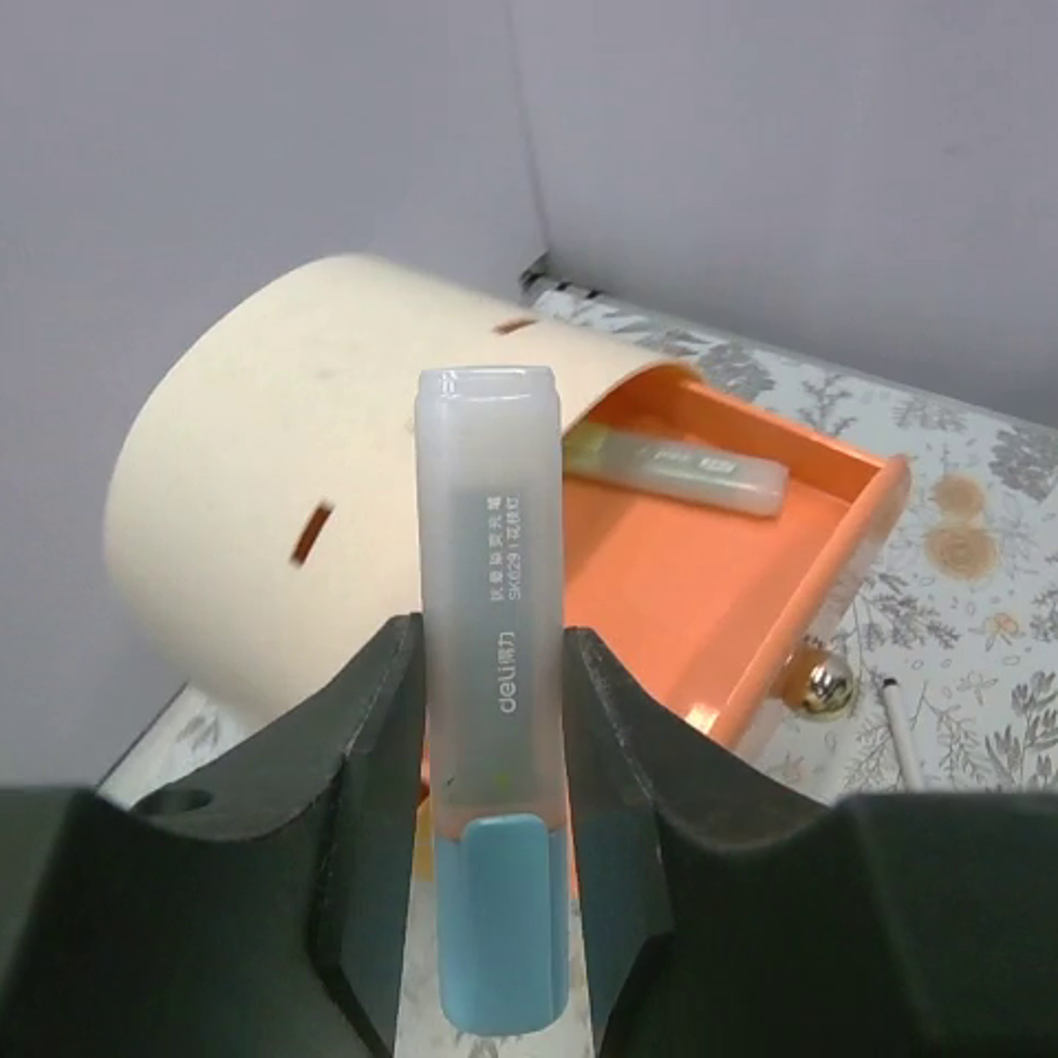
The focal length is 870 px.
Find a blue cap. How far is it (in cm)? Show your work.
Pixel: (501, 876)
Edges: (437, 926), (567, 923)
Size in the image = sqrt((567 - 437)**2 + (926 - 923)**2) = 130 px
Actual size ~ 2.4 cm
Distance from the camera = focal length * actual size / size in the image = 870 * 2.4 / 130 = 16.1 cm
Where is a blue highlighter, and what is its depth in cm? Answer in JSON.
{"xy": [486, 419], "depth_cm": 14.6}
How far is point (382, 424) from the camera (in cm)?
30.0
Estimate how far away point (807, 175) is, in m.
0.558
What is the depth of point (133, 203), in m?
0.412
